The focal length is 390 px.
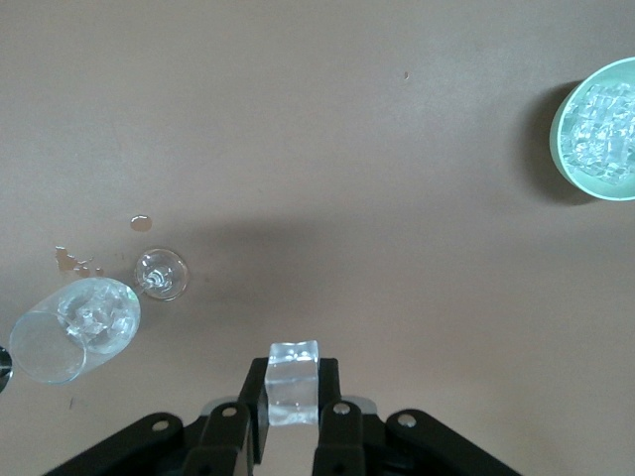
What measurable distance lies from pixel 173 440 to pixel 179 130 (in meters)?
0.407

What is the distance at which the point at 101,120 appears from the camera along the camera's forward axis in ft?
1.478

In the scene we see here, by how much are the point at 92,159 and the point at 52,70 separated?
4.21 inches

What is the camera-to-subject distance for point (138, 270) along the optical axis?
486 millimetres

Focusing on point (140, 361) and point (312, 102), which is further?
point (140, 361)

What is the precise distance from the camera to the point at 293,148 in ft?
1.455

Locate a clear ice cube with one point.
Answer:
(294, 396)

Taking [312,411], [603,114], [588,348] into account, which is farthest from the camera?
[588,348]

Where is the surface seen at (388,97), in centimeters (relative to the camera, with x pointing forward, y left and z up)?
(42.6, -7.6, 15.8)

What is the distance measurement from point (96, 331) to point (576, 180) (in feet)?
1.600

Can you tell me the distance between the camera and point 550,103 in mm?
416

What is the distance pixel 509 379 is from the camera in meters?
0.486

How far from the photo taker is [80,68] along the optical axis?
1.443ft

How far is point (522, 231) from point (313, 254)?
0.247 metres

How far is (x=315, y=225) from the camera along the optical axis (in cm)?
46.1

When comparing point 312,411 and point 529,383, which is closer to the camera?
point 312,411

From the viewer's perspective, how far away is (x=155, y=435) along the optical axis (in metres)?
0.103

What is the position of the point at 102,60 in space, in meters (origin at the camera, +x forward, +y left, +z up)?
(0.436, 0.249, 0.205)
